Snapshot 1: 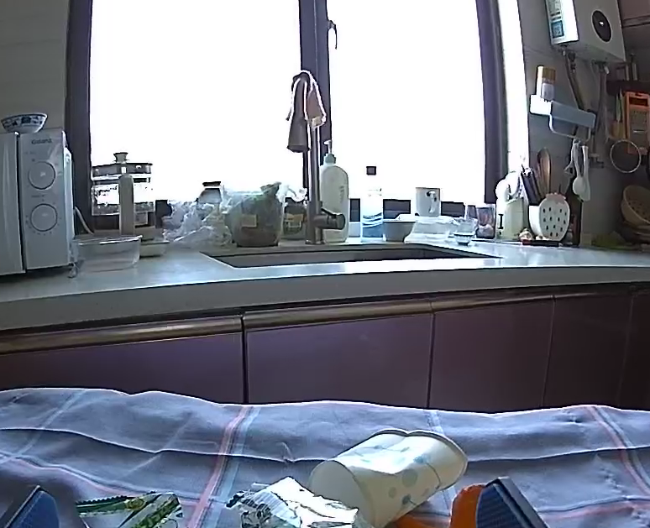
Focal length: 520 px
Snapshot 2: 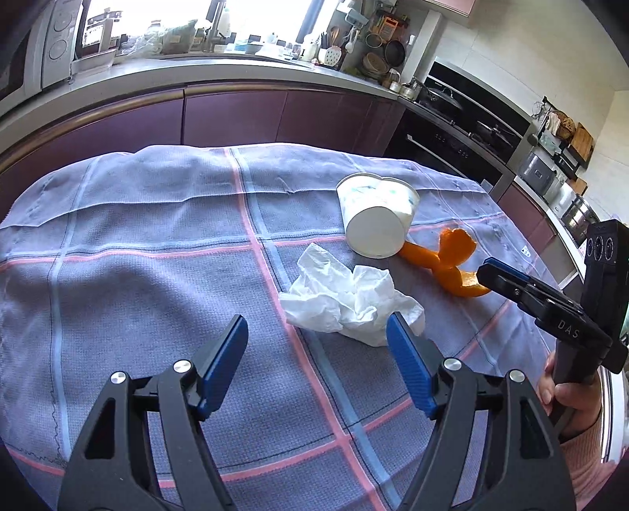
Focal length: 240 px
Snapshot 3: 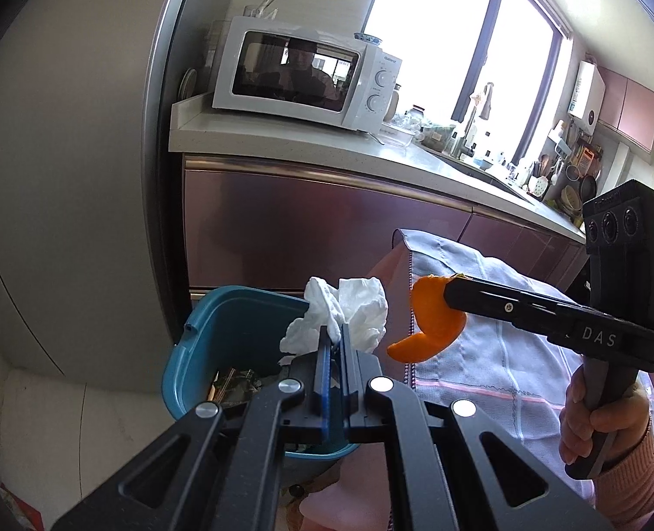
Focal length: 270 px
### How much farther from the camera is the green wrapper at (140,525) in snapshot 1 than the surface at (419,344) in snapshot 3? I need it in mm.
88 mm.

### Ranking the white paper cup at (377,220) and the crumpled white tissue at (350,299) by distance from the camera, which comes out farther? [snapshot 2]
The white paper cup.

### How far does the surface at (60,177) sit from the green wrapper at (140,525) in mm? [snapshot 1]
737 mm.

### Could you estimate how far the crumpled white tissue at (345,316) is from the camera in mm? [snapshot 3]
137 mm.

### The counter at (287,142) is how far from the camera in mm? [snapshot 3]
439 mm.

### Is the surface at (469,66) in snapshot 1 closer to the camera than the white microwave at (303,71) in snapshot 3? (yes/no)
No.

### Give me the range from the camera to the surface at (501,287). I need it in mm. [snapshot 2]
158 mm.

